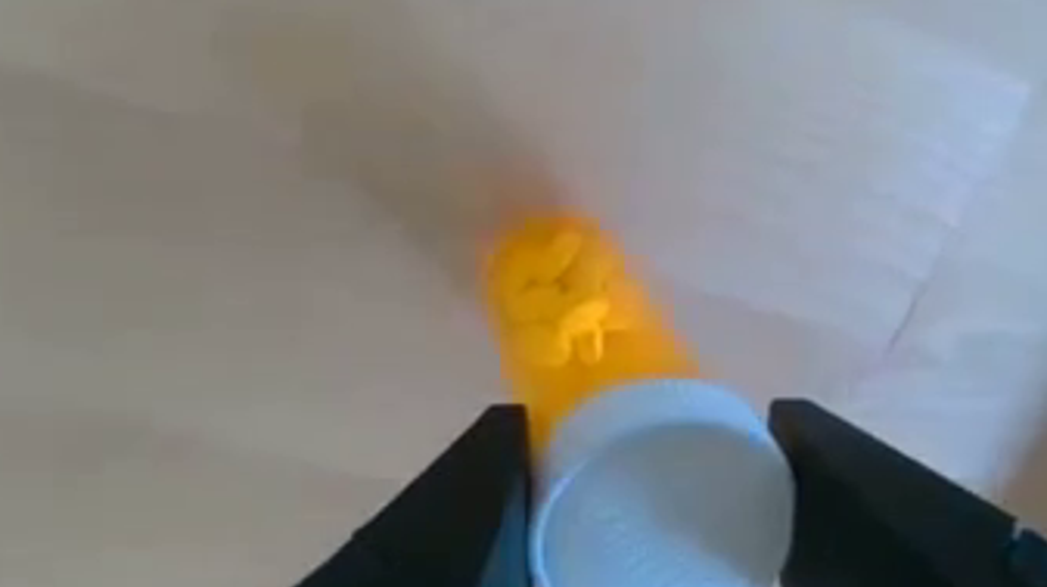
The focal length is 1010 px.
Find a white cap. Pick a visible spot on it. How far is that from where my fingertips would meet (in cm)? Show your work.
Where the fingertips would meet: pixel (642, 456), depth ≈ 10.9 cm
White cap: pixel (663, 473), depth ≈ 8.6 cm
Forward = object depth − fingertip depth = 8.6 − 10.9 = -2.3 cm
Right of the fingertips ≈ 0.0 cm
Down from the fingertips ≈ -0.2 cm
Total distance = √(forward² + right² + down²) = √((-2.3)² + 0.0² + (-0.2)²) = 2.3 cm
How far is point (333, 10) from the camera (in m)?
0.12
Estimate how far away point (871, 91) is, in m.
0.14
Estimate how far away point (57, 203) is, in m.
0.13
